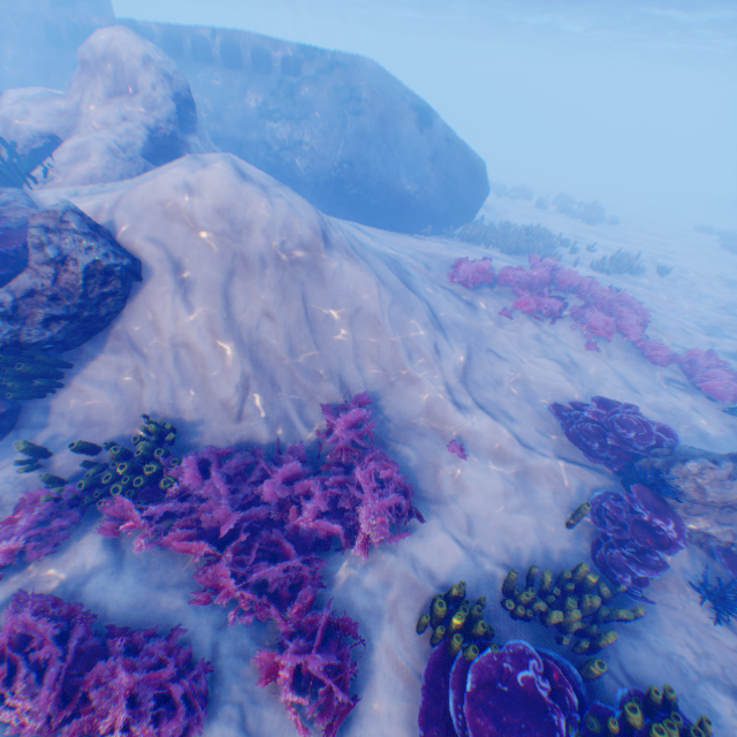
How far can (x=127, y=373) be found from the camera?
631 cm

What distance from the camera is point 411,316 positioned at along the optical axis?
8594mm

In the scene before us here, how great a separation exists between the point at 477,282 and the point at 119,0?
101220 millimetres

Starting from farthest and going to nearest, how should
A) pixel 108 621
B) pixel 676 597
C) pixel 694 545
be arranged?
pixel 694 545 > pixel 676 597 > pixel 108 621

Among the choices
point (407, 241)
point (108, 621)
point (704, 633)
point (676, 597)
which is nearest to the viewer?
point (108, 621)

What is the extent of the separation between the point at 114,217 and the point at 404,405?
21.1 ft

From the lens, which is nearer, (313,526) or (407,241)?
(313,526)

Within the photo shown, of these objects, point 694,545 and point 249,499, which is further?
point 694,545

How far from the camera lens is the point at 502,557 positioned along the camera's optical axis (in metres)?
5.86

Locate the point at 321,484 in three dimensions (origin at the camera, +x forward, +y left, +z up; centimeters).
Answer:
(652, 82, -205)

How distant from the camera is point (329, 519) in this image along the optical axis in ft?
18.0

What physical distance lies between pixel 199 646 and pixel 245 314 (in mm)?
4824

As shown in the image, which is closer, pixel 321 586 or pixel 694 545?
pixel 321 586

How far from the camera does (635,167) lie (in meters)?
69.7

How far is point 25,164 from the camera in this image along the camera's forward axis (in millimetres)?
10172

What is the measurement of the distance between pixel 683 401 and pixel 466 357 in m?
6.20

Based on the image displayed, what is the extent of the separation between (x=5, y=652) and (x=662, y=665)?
8.07 meters

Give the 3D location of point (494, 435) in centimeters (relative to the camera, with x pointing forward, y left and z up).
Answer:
(768, -263, -140)

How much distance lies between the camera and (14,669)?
4133 mm

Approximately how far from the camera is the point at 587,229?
78.2ft

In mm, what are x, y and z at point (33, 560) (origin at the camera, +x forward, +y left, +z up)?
(5070, 4603, -2638)

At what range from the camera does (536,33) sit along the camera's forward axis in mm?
41281

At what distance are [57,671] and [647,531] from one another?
7882mm
